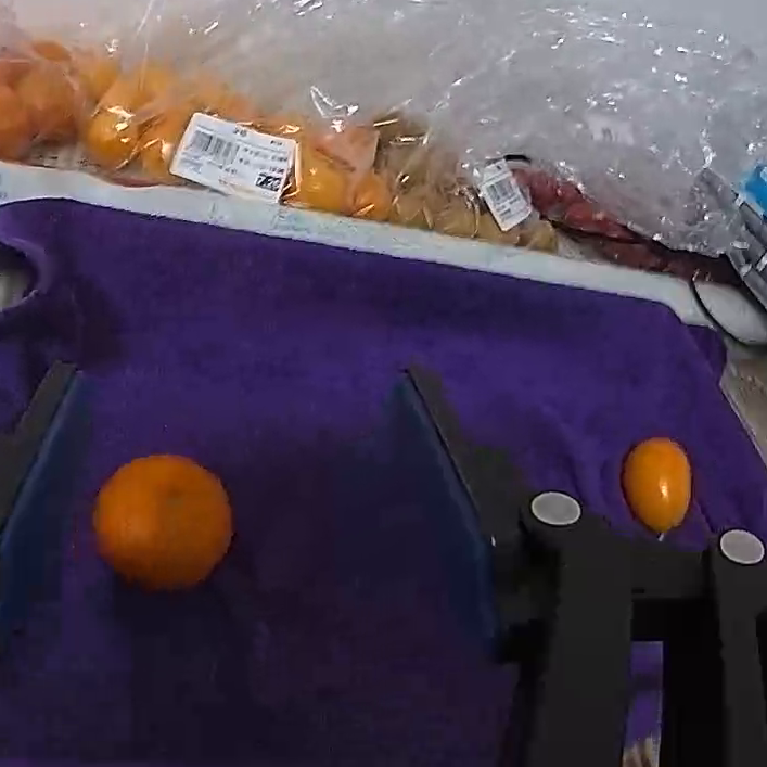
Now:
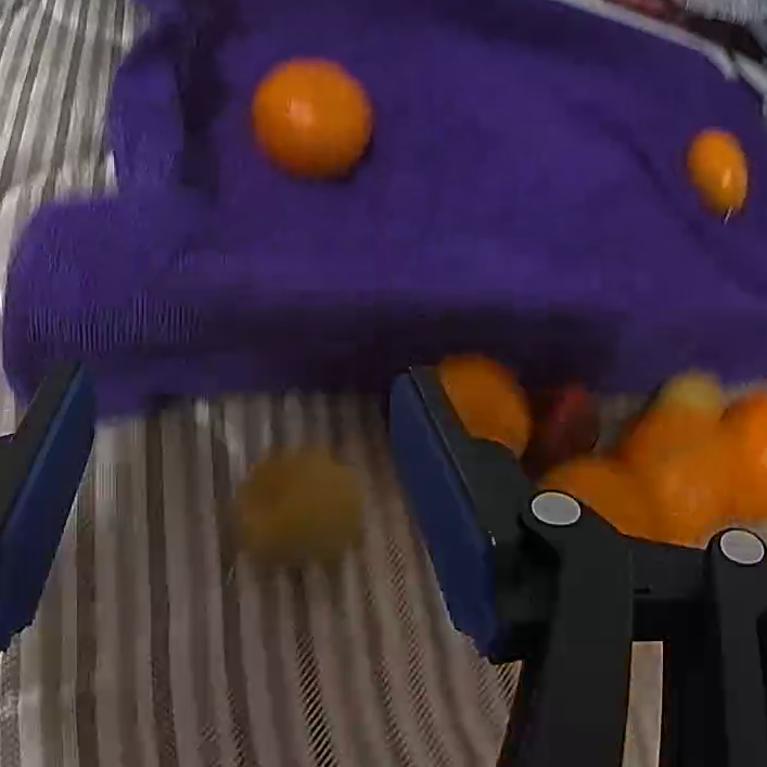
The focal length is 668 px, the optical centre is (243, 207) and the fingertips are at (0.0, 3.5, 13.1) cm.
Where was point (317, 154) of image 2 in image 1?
[163, 569]
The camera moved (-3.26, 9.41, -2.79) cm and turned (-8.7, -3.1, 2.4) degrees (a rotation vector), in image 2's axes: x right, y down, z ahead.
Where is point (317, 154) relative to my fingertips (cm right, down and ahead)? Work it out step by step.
Match in image 1: (163, 569)
Lens distortion: too large to triangulate
Estimated depth: about 21.0 cm
Right of the camera = (x - centre x) * depth / focal length = (317 - 243) * 21.0 / 668 = 2.3 cm
Down from the camera = (y - centre y) * depth / focal length = (154 - 207) * 21.0 / 668 = -1.7 cm
Offset = (right, down, depth) - fingertips = (2.3, -1.7, 21.0) - (0.0, 3.5, 13.1) = (2.3, -5.2, 7.9) cm
Is that point where the fingertips would close? no
